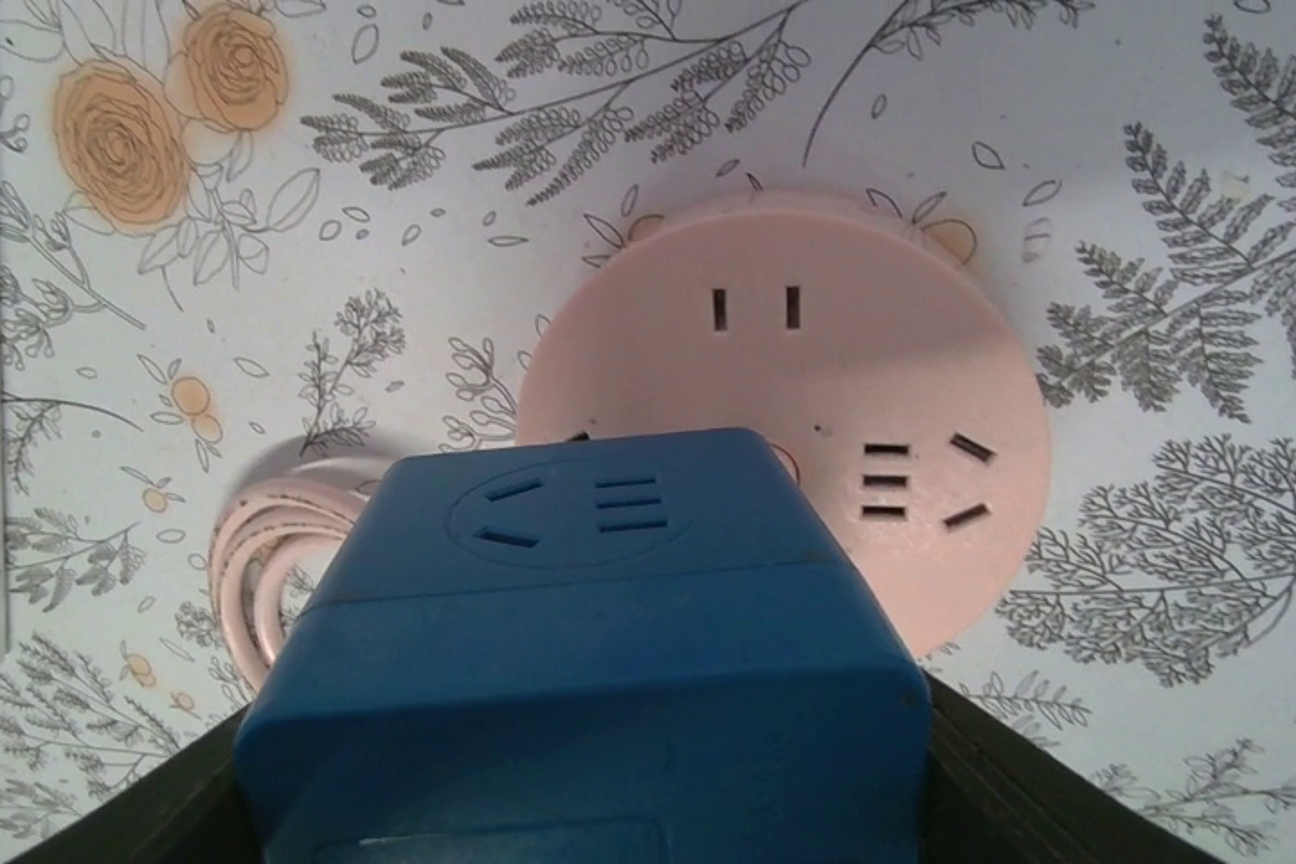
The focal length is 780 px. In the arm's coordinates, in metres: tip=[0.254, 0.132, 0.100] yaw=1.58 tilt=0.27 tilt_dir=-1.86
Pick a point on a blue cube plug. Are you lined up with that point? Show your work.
Blue cube plug: pixel (594, 679)
Spot straight below the gripper: (717, 444)
Error right in the image ≈ 0.004 m
Error up in the image ≈ 0.023 m (as if seen from straight overhead; perspective puts the point's pixel below the landing spot)
Image right, in the arm's axes = (cos(yaw), sin(yaw)) = (cos(1.58), sin(1.58)) = (-0.009, 1.000)
Image up, in the arm's axes = (-sin(yaw), cos(yaw)) = (-1.000, -0.009)
Move = error right × image right + error up × image up = 0.004 × (-0.009, 1.000) + 0.023 × (-1.000, -0.009) = (-0.023, 0.004) m
Goal = tip + move = (0.254, 0.132) + (-0.023, 0.004) = (0.231, 0.136) m
Length of the move = √((-0.023)² + 0.004²) = 0.023 m
Lined up (within 0.02 m)? 0.023 ≥ 0.02, so no
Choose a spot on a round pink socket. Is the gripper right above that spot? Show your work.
Round pink socket: pixel (785, 319)
Spot straight below the gripper: (717, 444)
Error right in the image ≈ 0.014 m
Error up in the image ≈ 0.037 m
Image right, in the arm's axes = (cos(yaw), sin(yaw)) = (cos(1.58), sin(1.58)) = (-0.009, 1.000)
Image up, in the arm's axes = (-sin(yaw), cos(yaw)) = (-1.000, -0.009)
Move = error right × image right + error up × image up = 0.014 × (-0.009, 1.000) + 0.037 × (-1.000, -0.009) = (-0.037, 0.014) m
Goal = tip + move = (0.254, 0.132) + (-0.037, 0.014) = (0.217, 0.146) m
Length of the move = √((-0.037)² + 0.014²) = 0.040 m
Lined up (within 0.02 m)? 0.040 ≥ 0.02, so no
